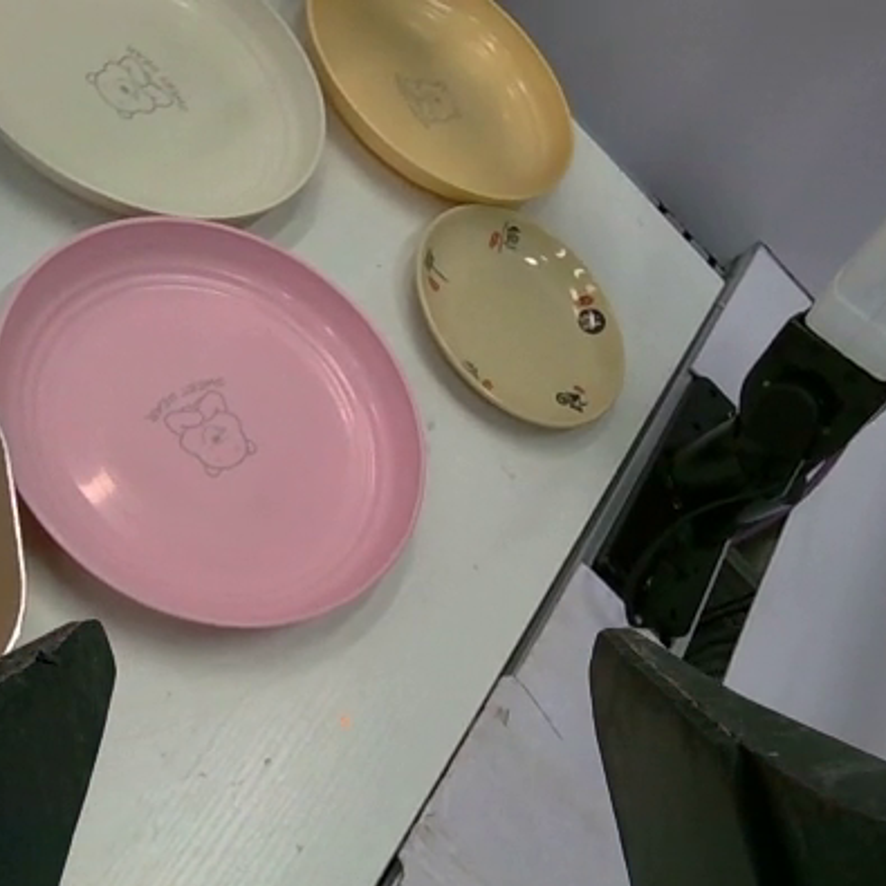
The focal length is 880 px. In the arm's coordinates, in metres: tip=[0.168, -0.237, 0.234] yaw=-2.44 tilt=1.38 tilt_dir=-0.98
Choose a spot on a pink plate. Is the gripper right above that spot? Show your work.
Pink plate: at (211, 449)
Spot straight below the gripper: (69, 825)
Error right in the image ≈ 0.035 m
Error up in the image ≈ 0.169 m
Image right, in the arm's axes = (cos(yaw), sin(yaw)) = (cos(-2.44), sin(-2.44)) = (-0.764, -0.645)
Image up, in the arm's axes = (-sin(yaw), cos(yaw)) = (0.645, -0.764)
Move = error right × image right + error up × image up = 0.035 × (-0.764, -0.645) + 0.169 × (0.645, -0.764) = (0.082, -0.152) m
Target = tip + move = (0.168, -0.237) + (0.082, -0.152) = (0.250, -0.389) m
Distance to move = √(0.082² + (-0.152)²) = 0.173 m
Lined up (within 0.02 m)? 0.173 ≥ 0.02, so no
